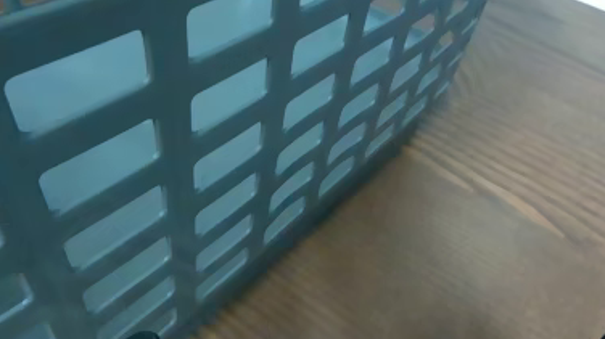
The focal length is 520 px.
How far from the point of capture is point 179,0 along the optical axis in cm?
10.7

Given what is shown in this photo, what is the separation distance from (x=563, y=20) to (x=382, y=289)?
1.245 feet

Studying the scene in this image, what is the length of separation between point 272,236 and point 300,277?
0.159ft

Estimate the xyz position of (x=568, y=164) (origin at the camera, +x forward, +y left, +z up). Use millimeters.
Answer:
(339, -183, 3)

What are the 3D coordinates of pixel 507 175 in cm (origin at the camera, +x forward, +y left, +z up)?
(32.8, -13.4, -0.4)

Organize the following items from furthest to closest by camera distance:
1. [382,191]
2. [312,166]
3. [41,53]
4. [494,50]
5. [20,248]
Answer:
[494,50] → [382,191] → [312,166] → [20,248] → [41,53]

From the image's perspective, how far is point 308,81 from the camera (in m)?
0.164

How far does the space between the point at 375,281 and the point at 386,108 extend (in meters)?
0.089

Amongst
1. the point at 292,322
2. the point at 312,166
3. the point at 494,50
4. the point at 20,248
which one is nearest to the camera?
the point at 20,248

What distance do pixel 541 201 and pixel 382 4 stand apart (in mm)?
187

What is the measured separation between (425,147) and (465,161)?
0.028 m

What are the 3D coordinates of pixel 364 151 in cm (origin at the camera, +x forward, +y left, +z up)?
(25.8, -3.1, 0.9)

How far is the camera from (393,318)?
0.826 ft

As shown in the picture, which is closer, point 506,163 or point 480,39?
point 506,163

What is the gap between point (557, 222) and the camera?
300 mm

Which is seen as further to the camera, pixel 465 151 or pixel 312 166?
pixel 465 151

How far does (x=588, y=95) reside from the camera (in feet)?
1.310

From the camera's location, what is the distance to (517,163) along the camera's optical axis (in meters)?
0.336

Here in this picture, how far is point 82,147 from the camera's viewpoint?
0.365 feet

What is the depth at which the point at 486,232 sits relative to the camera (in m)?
0.293

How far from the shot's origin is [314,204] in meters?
0.250

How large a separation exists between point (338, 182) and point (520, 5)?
0.359 m
